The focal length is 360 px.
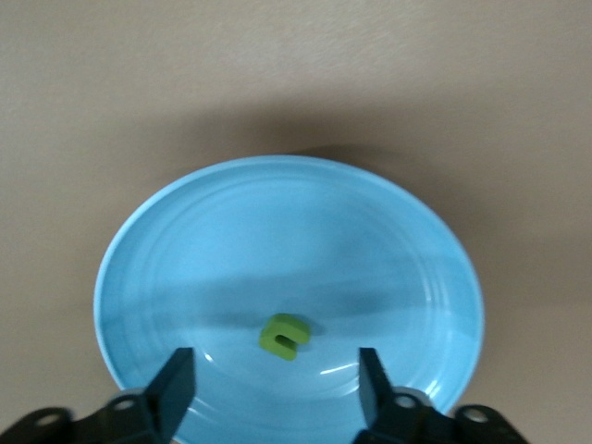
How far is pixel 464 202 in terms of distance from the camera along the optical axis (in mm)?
178

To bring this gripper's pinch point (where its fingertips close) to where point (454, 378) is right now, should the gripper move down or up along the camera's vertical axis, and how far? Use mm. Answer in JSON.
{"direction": "down", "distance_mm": 20}

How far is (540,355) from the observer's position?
212 millimetres

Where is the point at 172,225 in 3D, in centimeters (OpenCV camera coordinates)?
(-6.2, 0.0, 17.6)

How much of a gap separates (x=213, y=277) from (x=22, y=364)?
0.147 metres

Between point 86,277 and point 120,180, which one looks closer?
point 120,180

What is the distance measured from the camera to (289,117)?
0.166 m

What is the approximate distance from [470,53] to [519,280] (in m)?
0.121

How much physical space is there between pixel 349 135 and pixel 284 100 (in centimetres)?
3.4

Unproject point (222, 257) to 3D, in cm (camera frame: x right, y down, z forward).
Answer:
(-4.0, 1.7, 18.8)

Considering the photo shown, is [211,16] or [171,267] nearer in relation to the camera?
[211,16]

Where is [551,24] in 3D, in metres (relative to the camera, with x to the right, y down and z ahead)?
(0.106, -0.084, 0.149)

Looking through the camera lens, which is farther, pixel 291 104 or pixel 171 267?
pixel 171 267

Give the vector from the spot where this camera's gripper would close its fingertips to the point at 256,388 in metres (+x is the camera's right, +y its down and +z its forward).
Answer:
(-0.015, 0.037, 0.054)

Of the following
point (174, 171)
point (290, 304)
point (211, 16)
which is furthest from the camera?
point (290, 304)

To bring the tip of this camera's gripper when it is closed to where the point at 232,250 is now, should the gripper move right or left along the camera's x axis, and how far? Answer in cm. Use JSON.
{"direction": "left", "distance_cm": 2.4}

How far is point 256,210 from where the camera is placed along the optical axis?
0.177 m

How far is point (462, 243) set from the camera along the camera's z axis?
18.7cm

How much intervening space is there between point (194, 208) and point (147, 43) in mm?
76

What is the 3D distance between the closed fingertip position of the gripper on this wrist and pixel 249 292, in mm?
44

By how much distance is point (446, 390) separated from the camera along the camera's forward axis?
19.5 cm

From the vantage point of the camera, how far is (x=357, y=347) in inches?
8.11

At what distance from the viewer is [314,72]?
15.8 centimetres

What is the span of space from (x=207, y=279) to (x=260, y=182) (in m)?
0.064

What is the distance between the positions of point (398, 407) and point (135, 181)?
15.4 cm

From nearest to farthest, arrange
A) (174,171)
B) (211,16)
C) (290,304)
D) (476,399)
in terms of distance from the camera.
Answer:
(211,16) → (174,171) → (290,304) → (476,399)

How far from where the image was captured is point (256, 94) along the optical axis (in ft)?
0.533
